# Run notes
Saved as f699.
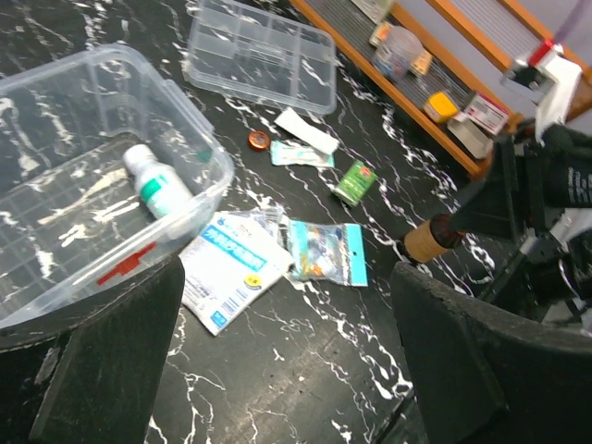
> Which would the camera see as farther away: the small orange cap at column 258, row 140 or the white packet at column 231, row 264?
The small orange cap
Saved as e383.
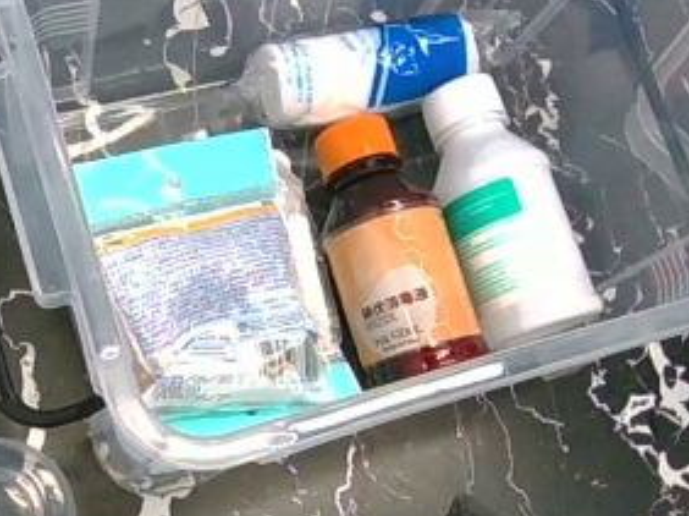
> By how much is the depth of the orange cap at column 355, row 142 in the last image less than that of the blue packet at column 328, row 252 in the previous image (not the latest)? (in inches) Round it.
3in
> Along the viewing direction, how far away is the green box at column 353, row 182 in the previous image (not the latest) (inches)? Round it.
18in
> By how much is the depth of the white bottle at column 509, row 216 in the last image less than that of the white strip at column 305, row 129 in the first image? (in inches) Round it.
6in
